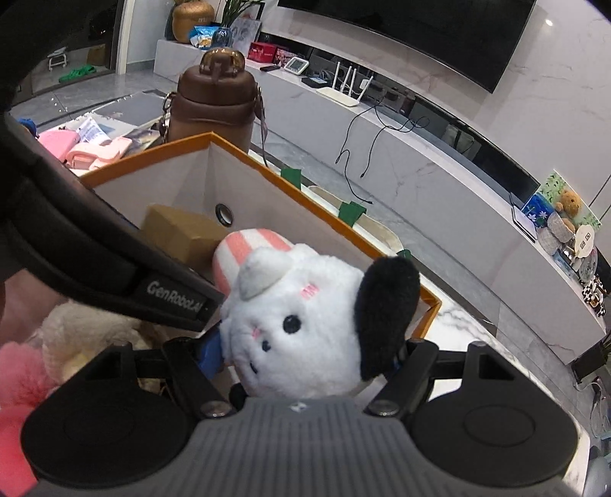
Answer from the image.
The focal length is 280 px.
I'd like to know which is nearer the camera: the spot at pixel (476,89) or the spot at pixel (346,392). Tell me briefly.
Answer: The spot at pixel (346,392) is nearer the lens.
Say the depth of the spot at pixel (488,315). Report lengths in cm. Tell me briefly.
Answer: 98.2cm, roughly.
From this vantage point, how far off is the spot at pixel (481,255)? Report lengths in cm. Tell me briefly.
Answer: 106.4cm.
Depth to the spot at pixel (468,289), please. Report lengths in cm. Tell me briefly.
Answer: That's 105.0cm.
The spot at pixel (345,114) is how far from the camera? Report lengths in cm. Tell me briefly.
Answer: Estimated at 113.9cm.
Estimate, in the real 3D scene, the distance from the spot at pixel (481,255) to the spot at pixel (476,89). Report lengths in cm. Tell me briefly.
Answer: About 75.0cm.
